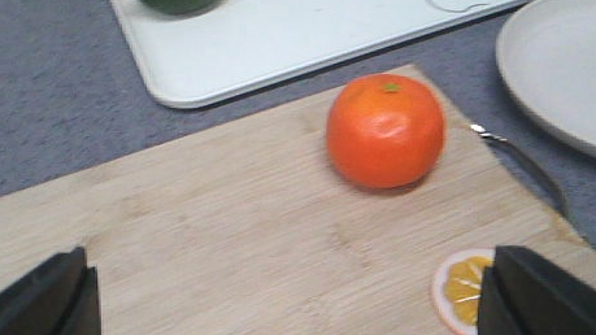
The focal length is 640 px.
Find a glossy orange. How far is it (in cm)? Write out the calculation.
Position in the image: (384, 130)
Edges: (326, 131), (444, 131)
Size in pixels = 444 − 326 = 118 px
Real size ≈ 6.7 cm
Distance from the camera = focal length × real size ÷ size in pixels = 640 × 6.7 ÷ 118 = 36.3 cm
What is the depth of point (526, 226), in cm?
35.8
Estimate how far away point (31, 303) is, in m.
0.086
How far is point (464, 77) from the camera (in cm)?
48.1
